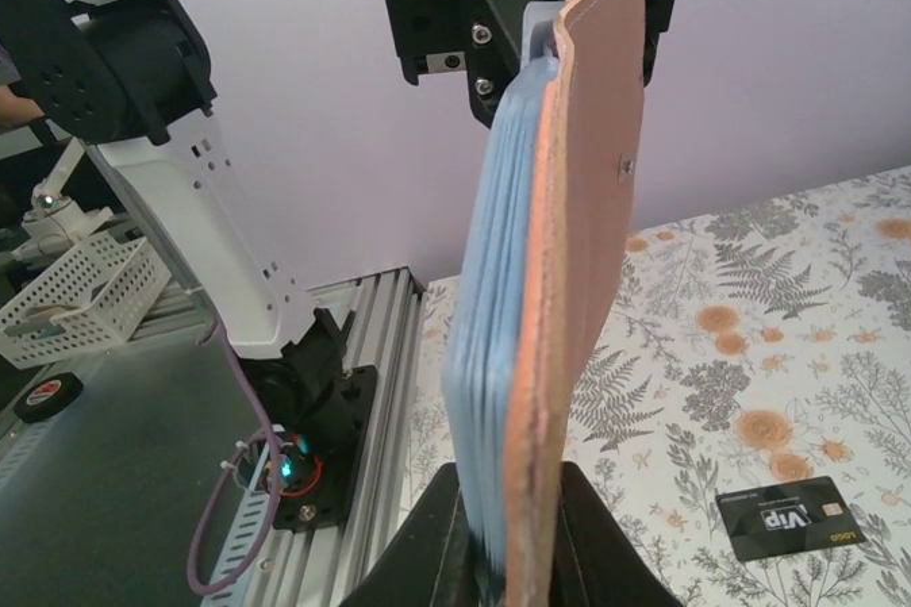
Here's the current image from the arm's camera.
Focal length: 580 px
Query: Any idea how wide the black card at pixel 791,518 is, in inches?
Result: 1.9in
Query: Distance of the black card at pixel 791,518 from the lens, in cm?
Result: 41.0cm
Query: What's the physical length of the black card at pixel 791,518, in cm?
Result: 8.5cm
